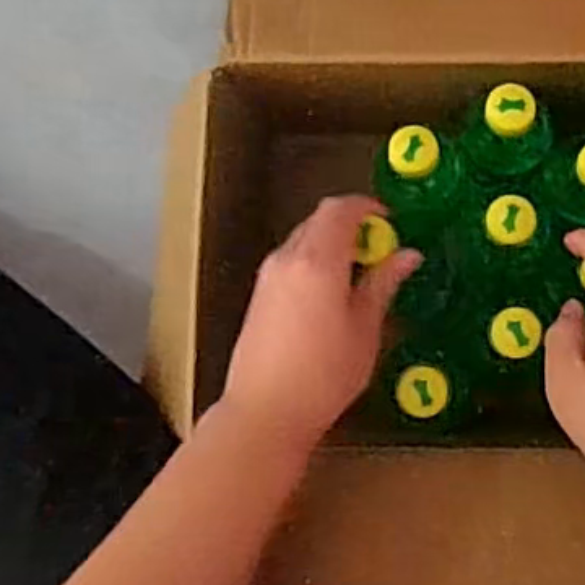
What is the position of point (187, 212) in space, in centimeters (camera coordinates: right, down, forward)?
(-6.4, -5.1, 61.2)

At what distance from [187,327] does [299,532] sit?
0.15 meters

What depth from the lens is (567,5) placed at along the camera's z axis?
60.2 centimetres

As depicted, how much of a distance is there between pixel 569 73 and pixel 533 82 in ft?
0.08

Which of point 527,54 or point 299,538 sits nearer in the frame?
point 299,538

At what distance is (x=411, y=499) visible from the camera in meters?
0.53

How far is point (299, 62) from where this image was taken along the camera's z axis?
0.61 meters

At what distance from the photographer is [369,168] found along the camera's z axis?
2.072 feet

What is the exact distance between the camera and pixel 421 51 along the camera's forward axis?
614 millimetres

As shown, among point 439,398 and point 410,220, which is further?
point 410,220

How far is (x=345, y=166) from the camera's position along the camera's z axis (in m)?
0.63

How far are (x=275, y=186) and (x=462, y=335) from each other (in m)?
0.16

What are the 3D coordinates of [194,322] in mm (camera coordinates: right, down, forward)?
(-57, 17, 598)

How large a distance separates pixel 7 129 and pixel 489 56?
0.52 m

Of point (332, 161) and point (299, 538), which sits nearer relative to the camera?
point (299, 538)

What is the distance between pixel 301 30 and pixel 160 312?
20.7 centimetres

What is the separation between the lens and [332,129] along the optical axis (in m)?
0.62

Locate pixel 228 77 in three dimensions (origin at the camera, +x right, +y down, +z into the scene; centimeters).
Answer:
(-4.0, -13.5, 60.3)

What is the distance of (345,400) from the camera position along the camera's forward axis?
0.53 m

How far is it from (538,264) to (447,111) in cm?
11.8

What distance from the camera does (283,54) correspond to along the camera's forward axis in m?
0.61
